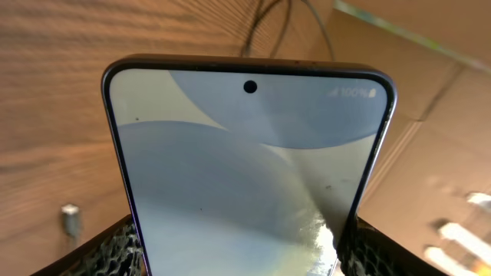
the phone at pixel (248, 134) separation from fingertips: 4.2 cm
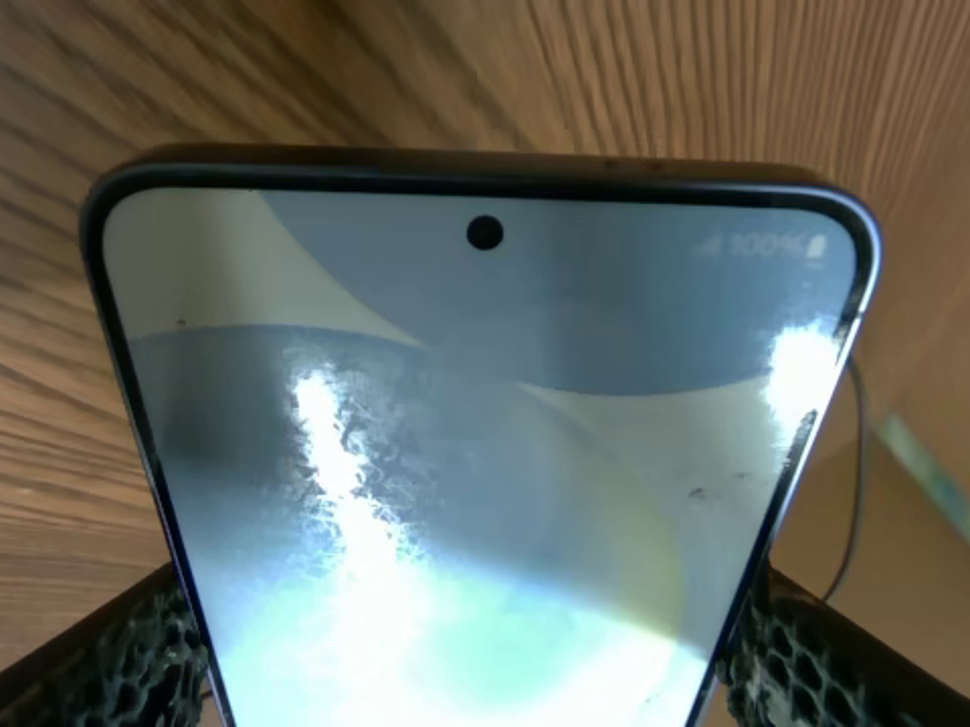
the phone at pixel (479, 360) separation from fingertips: 4.2 cm
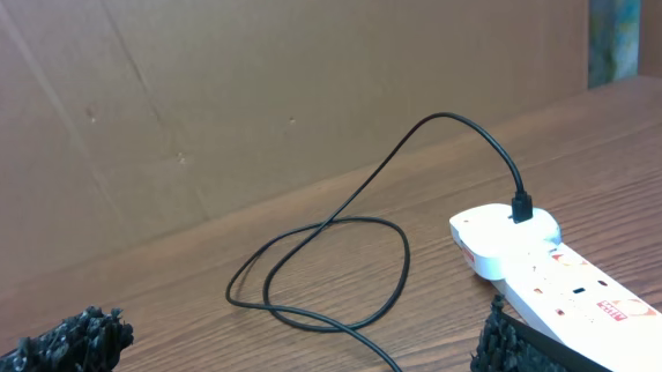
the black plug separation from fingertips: 26.2 cm
